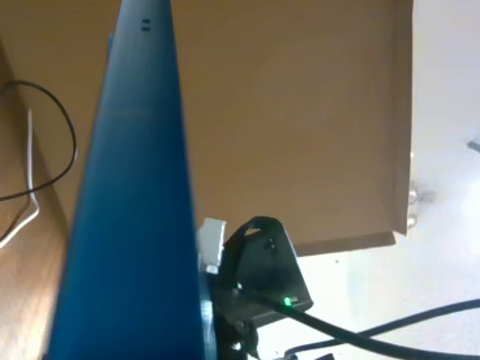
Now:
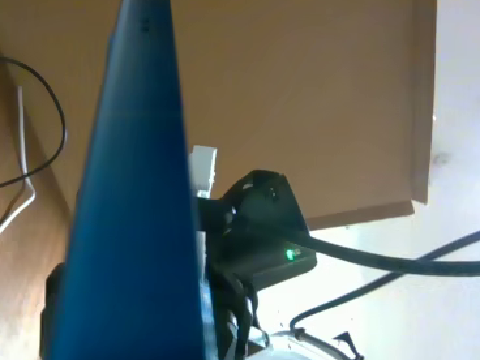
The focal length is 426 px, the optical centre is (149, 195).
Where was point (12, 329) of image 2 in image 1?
[12, 334]
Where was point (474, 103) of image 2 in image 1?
[457, 145]
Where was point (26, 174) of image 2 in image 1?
[31, 189]
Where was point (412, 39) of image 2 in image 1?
[391, 82]
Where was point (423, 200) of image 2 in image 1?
[403, 231]
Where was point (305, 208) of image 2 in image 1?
[293, 234]
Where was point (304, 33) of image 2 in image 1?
[293, 72]
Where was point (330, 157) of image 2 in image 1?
[316, 186]
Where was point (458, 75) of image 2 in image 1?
[442, 117]
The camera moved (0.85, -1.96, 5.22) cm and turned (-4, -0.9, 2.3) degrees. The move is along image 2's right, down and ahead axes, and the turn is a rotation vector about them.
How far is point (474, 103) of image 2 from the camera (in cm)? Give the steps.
In image 1: (457, 145)
Lens distortion: small
With the camera's turn undone = (457, 145) rotated by (4, 0.9, -2.3) degrees = (468, 101)
Disparity in x = 468 − 474 = -6 px, too small to triangulate
Depth by eye ≈ 255.0 cm
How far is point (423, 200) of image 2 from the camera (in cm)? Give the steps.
In image 1: (403, 231)
Lens distortion: small
With the camera's turn undone = (403, 231) rotated by (4, 0.9, -2.3) degrees = (412, 191)
Disparity in x = 412 − 423 = -11 px
Pixels from centre = 412 − 149 = 263 px
Depth = (focal length × move right − pixels from centre × move ahead) ÷ disparity = (426 × 0.85 − 263 × 5.22) ÷ (-11) = (362.1 − 1372.86) ÷ (-11) = -1010.76 ÷ (-11) = 91.9 cm
